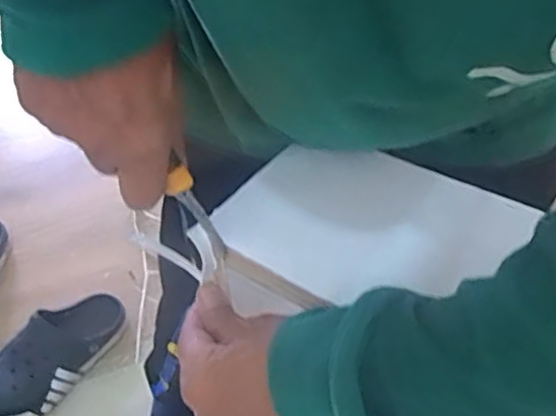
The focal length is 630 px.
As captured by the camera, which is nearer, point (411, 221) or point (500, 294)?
point (500, 294)

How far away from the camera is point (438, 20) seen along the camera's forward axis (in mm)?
222

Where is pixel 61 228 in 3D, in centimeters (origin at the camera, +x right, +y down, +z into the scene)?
(-39.9, 3.8, 113.8)

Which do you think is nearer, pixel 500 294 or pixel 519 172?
pixel 500 294

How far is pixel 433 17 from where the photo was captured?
0.220 m

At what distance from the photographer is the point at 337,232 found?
0.365m

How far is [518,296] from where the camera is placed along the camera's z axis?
244mm

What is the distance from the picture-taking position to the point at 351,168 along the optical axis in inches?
15.88

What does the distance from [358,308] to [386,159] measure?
14.6cm

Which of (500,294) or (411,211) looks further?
(411,211)

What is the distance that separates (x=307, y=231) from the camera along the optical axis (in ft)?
1.199

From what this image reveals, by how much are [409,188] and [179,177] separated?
142mm

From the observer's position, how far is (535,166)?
18.39 inches

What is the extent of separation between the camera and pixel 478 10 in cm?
21.2

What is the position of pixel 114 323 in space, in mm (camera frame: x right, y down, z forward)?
(-263, 185, 998)

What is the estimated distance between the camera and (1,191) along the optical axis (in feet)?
3.945

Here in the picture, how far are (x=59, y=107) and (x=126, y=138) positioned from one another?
0.114 feet

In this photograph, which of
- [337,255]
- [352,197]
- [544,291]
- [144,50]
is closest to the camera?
[544,291]

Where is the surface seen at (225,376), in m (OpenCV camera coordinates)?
(-0.027, 0.086, 0.319)

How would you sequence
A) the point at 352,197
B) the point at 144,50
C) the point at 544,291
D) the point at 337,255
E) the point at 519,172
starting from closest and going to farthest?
the point at 544,291 < the point at 144,50 < the point at 337,255 < the point at 352,197 < the point at 519,172

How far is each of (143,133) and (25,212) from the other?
95.5 centimetres

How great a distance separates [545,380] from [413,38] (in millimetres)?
133

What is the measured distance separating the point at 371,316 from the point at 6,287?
3.107 ft
